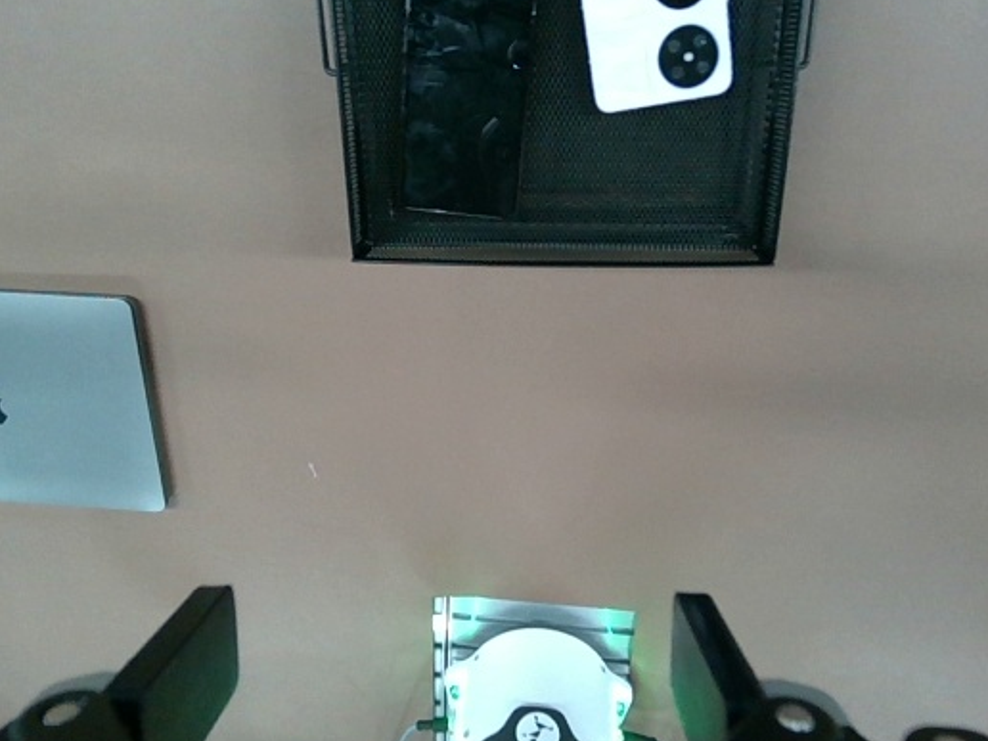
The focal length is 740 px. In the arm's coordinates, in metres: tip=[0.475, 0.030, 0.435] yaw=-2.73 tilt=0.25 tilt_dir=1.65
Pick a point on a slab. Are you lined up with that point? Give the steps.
Slab: pixel (470, 66)
Spot straight below the gripper: (528, 269)
Error right in the image ~ -0.032 m
Error up in the image ~ 0.113 m
Image right, in the arm's axes = (cos(yaw), sin(yaw)) = (cos(-2.73), sin(-2.73)) = (-0.916, -0.400)
Image up, in the arm's axes = (-sin(yaw), cos(yaw)) = (0.400, -0.916)
Move = error right * image right + error up * image up = -0.032 * (-0.916, -0.400) + 0.113 * (0.400, -0.916) = (0.075, -0.091) m
New position = tip + move = (0.475, 0.030) + (0.075, -0.091) = (0.550, -0.061) m
Distance to move = sqrt(0.075**2 + (-0.091)**2) = 0.118 m
Lined up (within 0.02 m)? 0.118 >= 0.02, so no
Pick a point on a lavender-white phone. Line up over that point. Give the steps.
Lavender-white phone: pixel (657, 18)
Spot straight below the gripper: (528, 269)
Error right in the image ~ 0.068 m
Error up in the image ~ 0.136 m
Image right, in the arm's axes = (cos(yaw), sin(yaw)) = (cos(-2.73), sin(-2.73)) = (-0.916, -0.400)
Image up, in the arm's axes = (-sin(yaw), cos(yaw)) = (0.400, -0.916)
Move = error right * image right + error up * image up = 0.068 * (-0.916, -0.400) + 0.136 * (0.400, -0.916) = (-0.008, -0.152) m
New position = tip + move = (0.475, 0.030) + (-0.008, -0.152) = (0.467, -0.122) m
Distance to move = sqrt((-0.008)**2 + (-0.152)**2) = 0.152 m
Lined up before the move (within 0.02 m)? 0.152 >= 0.02, so no
